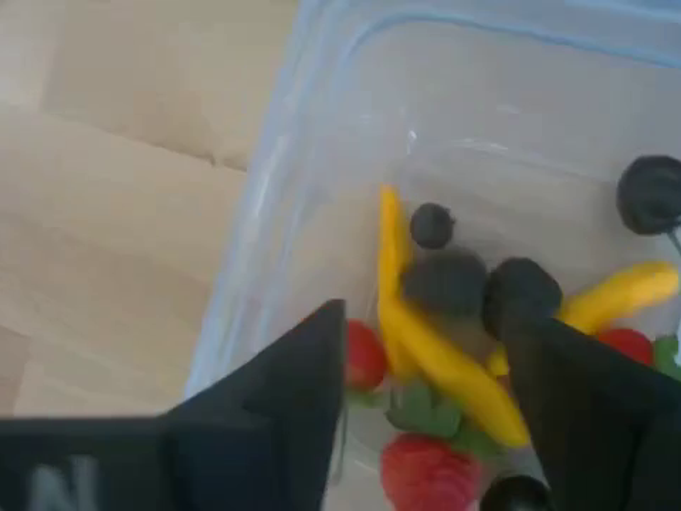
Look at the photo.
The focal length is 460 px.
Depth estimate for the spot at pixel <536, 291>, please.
about 5.4 in
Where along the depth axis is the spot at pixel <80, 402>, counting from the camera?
about 7.9 in
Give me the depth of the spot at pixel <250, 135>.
about 7.3 in
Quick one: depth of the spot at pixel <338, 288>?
about 6.8 in
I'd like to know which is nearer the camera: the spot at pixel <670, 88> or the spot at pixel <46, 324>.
the spot at pixel <670, 88>
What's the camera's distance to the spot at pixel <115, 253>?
about 7.8 in
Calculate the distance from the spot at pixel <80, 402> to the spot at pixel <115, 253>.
about 2.5 in
